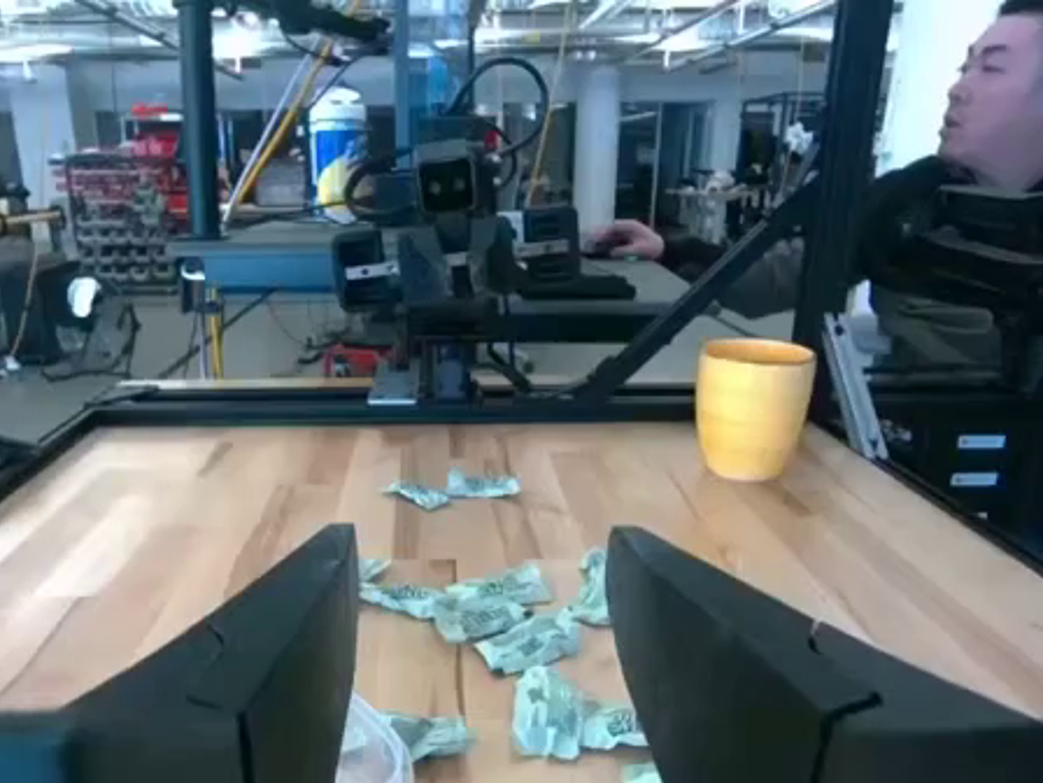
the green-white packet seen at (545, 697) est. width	2.5 cm
